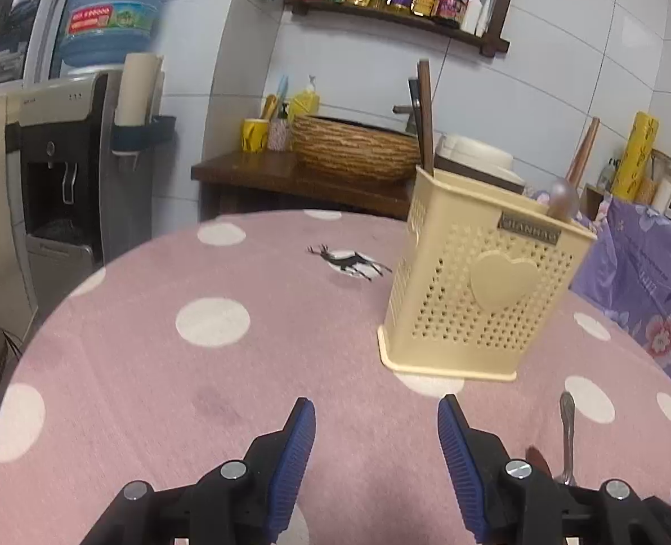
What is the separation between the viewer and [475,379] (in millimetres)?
274

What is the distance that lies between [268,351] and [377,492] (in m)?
0.140

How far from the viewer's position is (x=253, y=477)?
7.1 centimetres

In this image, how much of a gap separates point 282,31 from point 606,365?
1.319 meters

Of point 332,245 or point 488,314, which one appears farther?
point 332,245

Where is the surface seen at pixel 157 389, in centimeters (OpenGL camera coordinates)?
(-12.8, -7.7, -21.1)

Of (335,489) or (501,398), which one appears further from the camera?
(501,398)

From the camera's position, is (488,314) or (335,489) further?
(488,314)

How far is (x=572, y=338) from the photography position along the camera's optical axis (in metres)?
0.368

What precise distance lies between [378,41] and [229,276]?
3.462 ft

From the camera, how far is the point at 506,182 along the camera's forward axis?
2.299ft

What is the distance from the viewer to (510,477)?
62mm

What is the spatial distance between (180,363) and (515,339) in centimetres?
26.9

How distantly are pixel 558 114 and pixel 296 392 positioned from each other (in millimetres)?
1331

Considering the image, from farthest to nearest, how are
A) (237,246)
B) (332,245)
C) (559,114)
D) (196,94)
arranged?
(559,114) → (196,94) → (332,245) → (237,246)

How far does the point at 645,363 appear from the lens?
0.344m

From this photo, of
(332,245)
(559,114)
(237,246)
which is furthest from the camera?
(559,114)

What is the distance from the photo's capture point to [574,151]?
1043 millimetres

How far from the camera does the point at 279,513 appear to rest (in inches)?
2.54

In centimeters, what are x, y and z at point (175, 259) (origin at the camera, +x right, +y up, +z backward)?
(-18.7, 1.9, -37.5)

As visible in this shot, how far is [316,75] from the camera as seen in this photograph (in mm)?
1076

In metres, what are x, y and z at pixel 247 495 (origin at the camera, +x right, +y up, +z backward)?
(-0.022, -0.050, -0.066)

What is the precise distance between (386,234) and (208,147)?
60.7cm
